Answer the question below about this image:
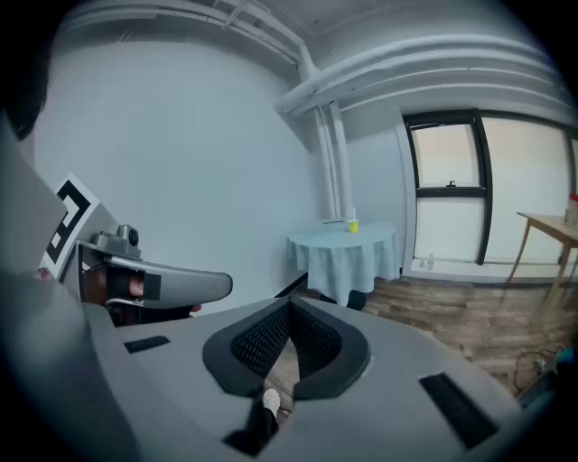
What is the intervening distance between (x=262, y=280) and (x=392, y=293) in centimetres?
126.9

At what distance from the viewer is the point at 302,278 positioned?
64.36 inches

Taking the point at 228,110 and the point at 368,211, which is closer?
the point at 228,110

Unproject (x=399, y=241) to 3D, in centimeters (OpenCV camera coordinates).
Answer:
(118.7, 11.2, 124.1)

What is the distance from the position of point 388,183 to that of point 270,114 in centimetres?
141.0

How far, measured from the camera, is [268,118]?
1.143 m

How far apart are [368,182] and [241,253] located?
1.427m

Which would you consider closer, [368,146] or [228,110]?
[228,110]

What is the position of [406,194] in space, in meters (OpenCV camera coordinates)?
(1.145, -0.358, 1.071)

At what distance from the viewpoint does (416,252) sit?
4.131 ft

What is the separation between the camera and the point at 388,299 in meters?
1.038

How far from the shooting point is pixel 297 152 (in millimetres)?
1474

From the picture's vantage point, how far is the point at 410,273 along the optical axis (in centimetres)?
120.1

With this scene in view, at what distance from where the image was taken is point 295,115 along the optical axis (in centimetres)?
129.9

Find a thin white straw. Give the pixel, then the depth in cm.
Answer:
(353, 217), 87.3 cm

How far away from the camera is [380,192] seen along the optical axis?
1.248m

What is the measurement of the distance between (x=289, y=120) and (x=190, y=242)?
63.96 inches

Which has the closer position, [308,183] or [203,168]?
[203,168]
